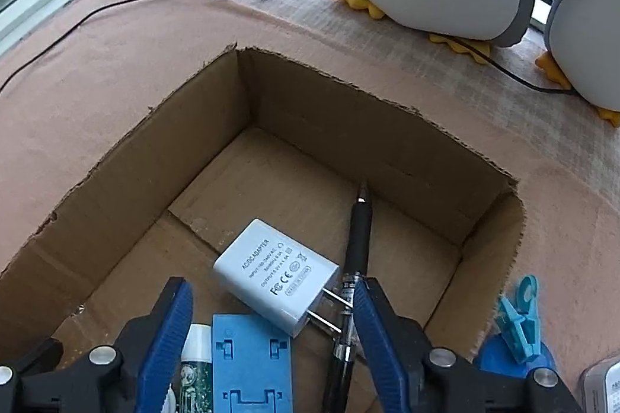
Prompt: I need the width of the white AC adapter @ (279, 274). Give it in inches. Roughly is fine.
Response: Roughly 2 in

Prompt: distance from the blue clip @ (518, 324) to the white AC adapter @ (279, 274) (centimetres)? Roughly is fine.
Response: Roughly 12 cm

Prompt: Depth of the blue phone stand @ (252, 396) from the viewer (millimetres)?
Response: Roughly 148 mm

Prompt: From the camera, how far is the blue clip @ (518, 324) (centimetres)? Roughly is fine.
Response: Roughly 14 cm

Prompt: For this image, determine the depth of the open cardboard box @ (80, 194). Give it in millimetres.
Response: Roughly 155 mm

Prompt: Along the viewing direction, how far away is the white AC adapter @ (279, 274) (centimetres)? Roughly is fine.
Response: Roughly 16 cm

